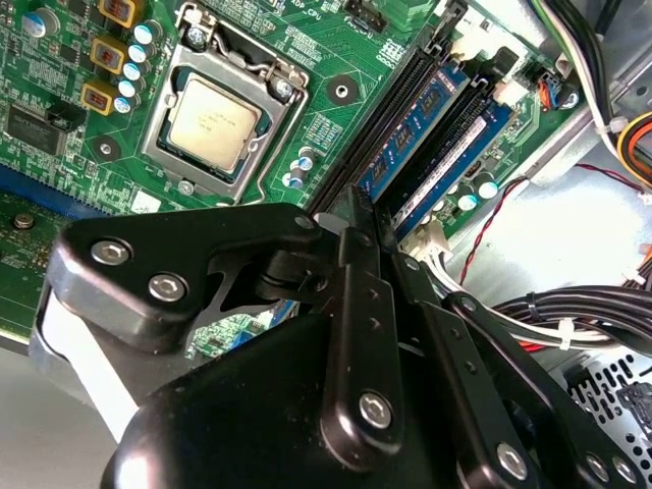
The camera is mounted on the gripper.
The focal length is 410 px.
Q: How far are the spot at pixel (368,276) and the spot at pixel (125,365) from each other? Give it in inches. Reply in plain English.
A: distance from the spot at pixel (368,276) to the spot at pixel (125,365) is roughly 2.3 in
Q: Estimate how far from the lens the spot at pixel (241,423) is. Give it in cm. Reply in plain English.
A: The spot at pixel (241,423) sits 6.0 cm from the camera.
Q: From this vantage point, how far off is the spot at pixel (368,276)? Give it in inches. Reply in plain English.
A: The spot at pixel (368,276) lies at roughly 4.1 in from the camera.
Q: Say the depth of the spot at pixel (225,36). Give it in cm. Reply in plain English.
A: In camera coordinates, the spot at pixel (225,36) has a depth of 14.5 cm.
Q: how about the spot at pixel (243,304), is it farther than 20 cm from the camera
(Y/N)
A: N.
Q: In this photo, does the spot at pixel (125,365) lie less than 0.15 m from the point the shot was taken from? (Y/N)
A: Y.
